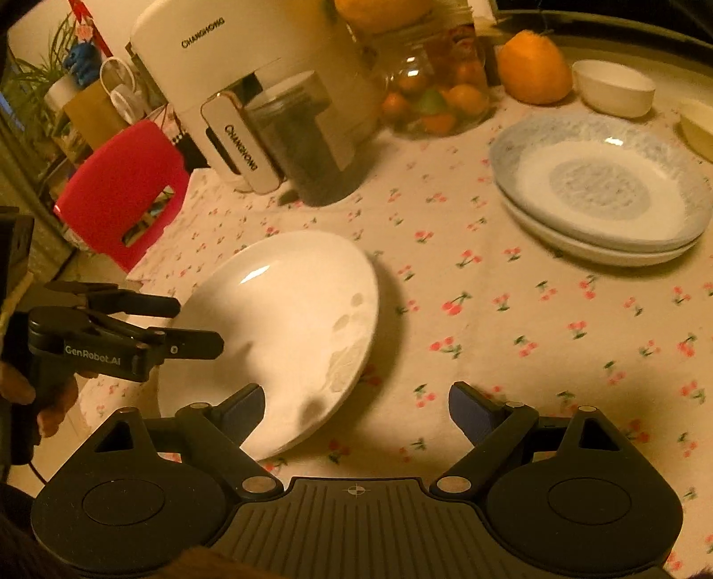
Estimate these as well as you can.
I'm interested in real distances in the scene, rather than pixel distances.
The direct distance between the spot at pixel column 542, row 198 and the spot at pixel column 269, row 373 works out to 0.224 m.
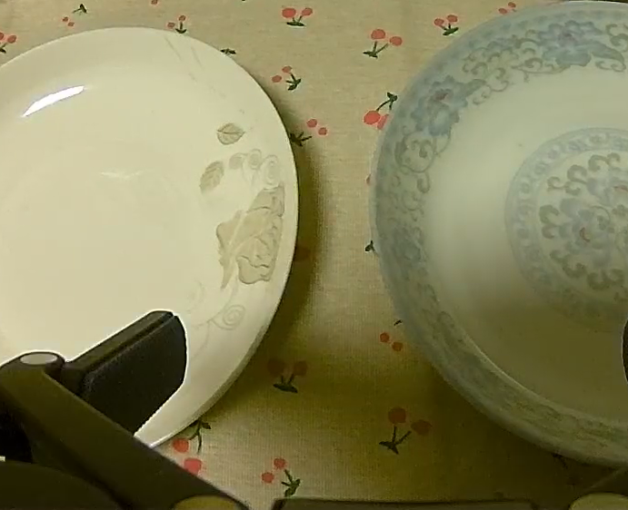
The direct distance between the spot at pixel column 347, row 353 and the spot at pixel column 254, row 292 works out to 0.036 m.
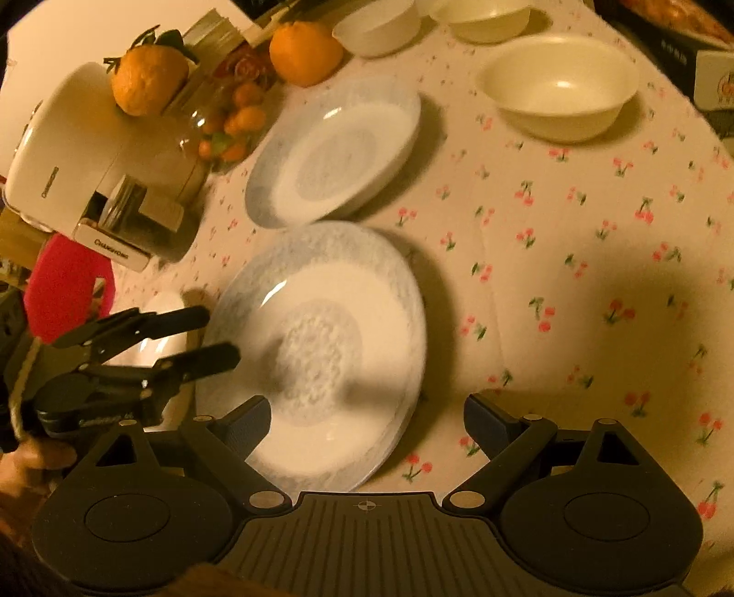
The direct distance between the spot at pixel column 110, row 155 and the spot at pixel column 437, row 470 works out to 0.480 m.
